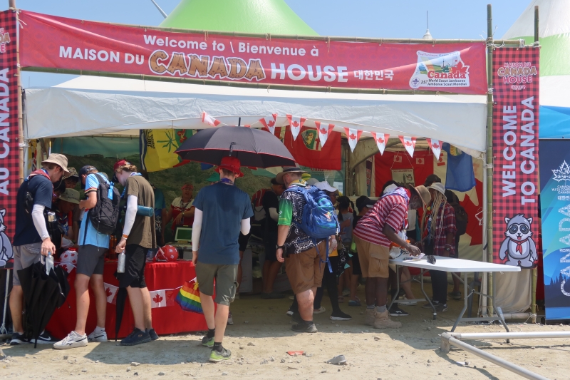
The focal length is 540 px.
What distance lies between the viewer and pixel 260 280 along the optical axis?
7.73 m

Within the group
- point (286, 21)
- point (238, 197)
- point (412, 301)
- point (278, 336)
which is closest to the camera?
point (238, 197)

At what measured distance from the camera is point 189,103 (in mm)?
5512

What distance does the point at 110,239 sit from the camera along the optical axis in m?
5.09

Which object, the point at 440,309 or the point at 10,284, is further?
the point at 440,309

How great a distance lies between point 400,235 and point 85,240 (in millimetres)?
3067

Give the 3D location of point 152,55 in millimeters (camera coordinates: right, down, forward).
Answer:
(-1380, -1391, 5625)

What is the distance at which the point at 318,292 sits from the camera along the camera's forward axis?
20.3ft

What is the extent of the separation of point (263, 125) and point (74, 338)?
272cm

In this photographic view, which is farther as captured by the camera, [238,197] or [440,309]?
[440,309]

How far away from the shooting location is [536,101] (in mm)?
5949

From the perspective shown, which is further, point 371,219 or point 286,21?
point 286,21

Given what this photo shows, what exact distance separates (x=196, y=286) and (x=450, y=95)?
4036 millimetres

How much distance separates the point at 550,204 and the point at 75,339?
5.06m

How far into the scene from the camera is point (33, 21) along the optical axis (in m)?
5.28

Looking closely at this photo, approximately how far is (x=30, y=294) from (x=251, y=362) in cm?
204

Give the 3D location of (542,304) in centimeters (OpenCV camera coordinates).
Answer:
(320, 142, 673)

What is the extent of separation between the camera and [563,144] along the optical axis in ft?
19.9

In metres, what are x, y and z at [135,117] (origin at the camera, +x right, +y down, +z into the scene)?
(-1.49, -0.72, 5.39)

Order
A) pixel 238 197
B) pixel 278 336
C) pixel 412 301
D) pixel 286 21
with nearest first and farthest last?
pixel 238 197 → pixel 278 336 → pixel 412 301 → pixel 286 21

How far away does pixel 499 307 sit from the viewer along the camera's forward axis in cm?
579

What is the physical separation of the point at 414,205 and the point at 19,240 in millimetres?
3905

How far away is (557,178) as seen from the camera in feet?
19.8
